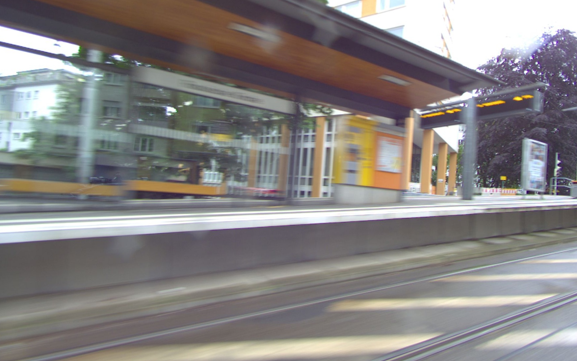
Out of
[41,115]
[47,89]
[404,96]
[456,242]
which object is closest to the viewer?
[41,115]

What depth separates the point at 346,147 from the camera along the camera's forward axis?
7849 mm

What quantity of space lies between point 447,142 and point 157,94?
2849cm

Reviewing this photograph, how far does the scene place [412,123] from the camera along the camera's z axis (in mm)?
25562

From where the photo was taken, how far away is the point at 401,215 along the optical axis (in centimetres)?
675

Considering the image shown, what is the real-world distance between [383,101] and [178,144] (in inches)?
444

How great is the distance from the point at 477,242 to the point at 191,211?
231 inches

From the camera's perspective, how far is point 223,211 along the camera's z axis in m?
4.15

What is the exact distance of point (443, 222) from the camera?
743 centimetres

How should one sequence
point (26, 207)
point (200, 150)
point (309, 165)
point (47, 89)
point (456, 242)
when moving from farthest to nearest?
point (47, 89) > point (309, 165) > point (200, 150) > point (456, 242) > point (26, 207)

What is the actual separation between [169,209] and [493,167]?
128 ft

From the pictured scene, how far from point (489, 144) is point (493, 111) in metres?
30.7

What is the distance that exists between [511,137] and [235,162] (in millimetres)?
29927

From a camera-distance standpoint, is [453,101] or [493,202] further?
[453,101]

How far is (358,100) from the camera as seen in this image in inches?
325

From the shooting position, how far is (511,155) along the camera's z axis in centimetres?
3557

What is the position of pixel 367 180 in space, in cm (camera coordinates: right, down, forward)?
(197, 0, 808)

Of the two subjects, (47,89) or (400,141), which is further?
(47,89)

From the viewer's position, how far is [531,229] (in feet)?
28.6

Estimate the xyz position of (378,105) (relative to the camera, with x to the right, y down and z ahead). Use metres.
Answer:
(2.39, -1.90, 8.54)

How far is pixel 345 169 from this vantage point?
765 cm

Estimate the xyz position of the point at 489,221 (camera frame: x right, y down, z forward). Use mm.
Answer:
(5269, 1044, 8425)
